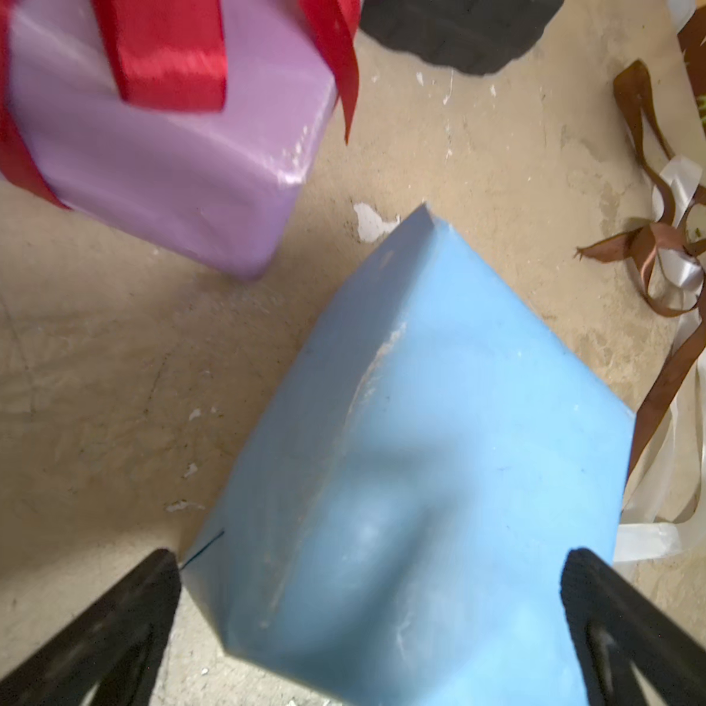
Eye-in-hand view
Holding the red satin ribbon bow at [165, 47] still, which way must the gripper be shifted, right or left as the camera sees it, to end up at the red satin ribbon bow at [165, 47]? left
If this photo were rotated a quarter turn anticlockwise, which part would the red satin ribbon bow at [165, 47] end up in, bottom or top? bottom
